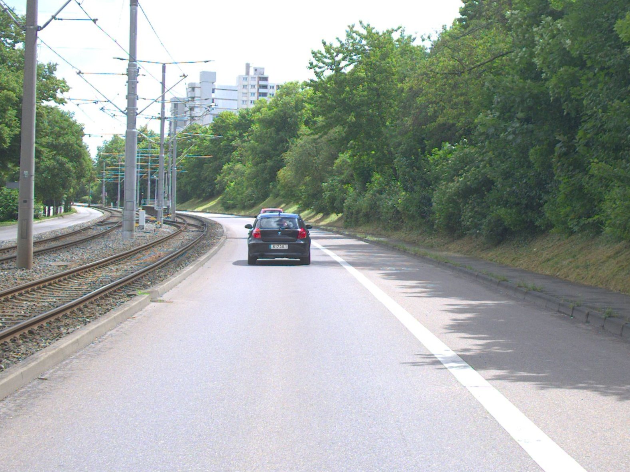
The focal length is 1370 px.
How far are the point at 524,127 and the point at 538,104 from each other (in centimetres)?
65

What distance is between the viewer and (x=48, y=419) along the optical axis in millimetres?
9884

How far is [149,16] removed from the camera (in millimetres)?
59188

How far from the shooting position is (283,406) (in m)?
10.7

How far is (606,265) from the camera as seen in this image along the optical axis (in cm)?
2783

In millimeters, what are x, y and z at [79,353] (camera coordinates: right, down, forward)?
(-2411, 1191, 13995)

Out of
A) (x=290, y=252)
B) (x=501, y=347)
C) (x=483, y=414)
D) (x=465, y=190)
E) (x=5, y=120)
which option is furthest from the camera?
(x=5, y=120)

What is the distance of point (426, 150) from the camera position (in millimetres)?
55416

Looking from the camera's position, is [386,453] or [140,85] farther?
[140,85]

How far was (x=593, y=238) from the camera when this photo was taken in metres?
32.0

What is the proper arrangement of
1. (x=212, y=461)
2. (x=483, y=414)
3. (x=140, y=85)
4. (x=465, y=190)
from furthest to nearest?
(x=140, y=85)
(x=465, y=190)
(x=483, y=414)
(x=212, y=461)

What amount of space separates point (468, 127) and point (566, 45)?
20548mm

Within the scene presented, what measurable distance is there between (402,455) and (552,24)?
25.9 m

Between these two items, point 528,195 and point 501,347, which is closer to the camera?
point 501,347

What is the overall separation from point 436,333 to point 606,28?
1230 cm

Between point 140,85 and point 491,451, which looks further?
point 140,85

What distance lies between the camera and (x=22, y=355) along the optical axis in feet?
45.2

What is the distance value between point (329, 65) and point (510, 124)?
30.3 metres

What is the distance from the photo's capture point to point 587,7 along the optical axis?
28.1m

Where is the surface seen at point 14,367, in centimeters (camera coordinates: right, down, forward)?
(-279, 122, 1272)

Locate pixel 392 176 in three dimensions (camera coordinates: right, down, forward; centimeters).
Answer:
(417, -316, 7298)

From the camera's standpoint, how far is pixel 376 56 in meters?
70.4

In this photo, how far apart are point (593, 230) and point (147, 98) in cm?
3036
